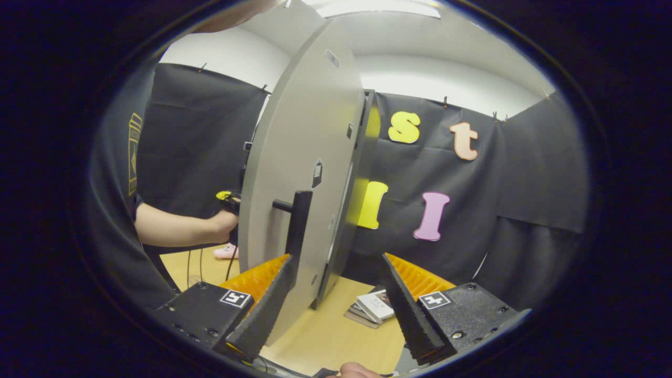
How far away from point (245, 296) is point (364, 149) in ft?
1.625

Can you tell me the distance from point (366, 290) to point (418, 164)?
807 millimetres

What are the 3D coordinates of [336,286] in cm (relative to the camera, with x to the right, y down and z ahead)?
(-0.4, 52.8, 71.9)

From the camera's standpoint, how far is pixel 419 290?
83 millimetres

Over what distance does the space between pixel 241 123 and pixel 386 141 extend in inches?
39.22

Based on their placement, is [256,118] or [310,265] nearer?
[310,265]

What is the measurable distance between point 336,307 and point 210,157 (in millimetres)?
1169

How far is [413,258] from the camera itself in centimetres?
80.8

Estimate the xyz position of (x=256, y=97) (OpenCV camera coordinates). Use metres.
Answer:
(-0.638, -0.854, 1.015)

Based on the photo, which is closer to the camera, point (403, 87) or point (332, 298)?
point (332, 298)

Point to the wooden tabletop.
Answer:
(336, 336)

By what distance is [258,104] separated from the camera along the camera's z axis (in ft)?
3.407

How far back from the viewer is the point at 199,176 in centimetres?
78.0

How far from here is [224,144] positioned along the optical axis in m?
0.884

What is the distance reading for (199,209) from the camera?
2.570 feet

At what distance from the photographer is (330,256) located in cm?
50.1

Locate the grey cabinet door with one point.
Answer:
(304, 157)

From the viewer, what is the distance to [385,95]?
94.1cm

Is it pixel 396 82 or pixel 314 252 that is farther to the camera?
pixel 396 82
